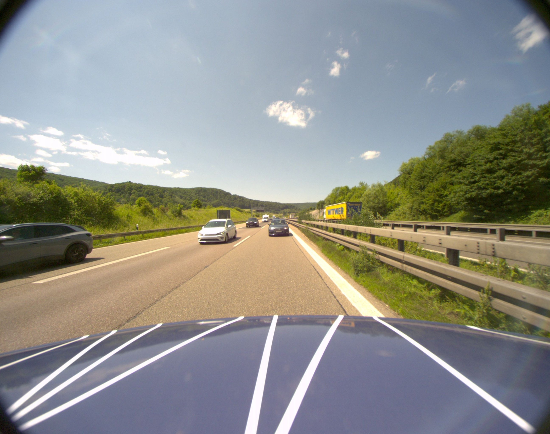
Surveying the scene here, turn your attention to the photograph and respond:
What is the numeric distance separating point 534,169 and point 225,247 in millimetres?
28836

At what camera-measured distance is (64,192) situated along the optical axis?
1670cm

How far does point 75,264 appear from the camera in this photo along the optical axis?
7.48 metres

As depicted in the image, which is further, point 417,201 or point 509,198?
point 417,201

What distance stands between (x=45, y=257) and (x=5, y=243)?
3.21 ft

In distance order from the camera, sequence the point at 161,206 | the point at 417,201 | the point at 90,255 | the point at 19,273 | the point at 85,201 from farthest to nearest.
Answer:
the point at 417,201, the point at 161,206, the point at 85,201, the point at 90,255, the point at 19,273

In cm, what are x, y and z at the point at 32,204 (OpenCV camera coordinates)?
(-1711, -105, 1356)

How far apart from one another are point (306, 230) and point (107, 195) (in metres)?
20.0

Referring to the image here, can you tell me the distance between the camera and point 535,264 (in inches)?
145

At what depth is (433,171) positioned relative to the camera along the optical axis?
112ft

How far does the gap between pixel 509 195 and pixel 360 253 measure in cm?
2552

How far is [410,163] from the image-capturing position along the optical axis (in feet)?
151

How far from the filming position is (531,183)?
18230 mm

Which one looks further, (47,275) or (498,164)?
(498,164)

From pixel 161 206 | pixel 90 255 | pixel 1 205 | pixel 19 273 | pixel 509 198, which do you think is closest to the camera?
pixel 19 273

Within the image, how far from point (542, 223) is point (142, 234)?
32156 millimetres

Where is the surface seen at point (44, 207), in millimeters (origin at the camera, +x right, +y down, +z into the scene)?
(-17073, -818, 14257)

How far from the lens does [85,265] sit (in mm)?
7750

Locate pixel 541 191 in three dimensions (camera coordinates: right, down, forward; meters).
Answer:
(26.80, -2.83, 19.53)

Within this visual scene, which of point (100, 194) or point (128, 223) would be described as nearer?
point (100, 194)

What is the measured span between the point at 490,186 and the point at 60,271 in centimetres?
3329

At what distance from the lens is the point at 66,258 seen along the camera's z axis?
23.5ft

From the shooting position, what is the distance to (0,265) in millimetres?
5458
